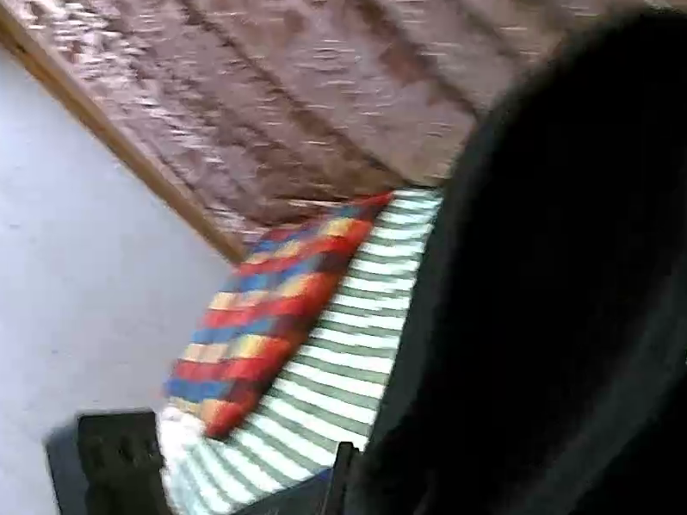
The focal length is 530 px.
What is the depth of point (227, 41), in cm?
62.8
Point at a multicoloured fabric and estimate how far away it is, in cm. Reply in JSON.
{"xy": [259, 317], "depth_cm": 76.2}
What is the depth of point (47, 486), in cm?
158.5
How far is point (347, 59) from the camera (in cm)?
53.4
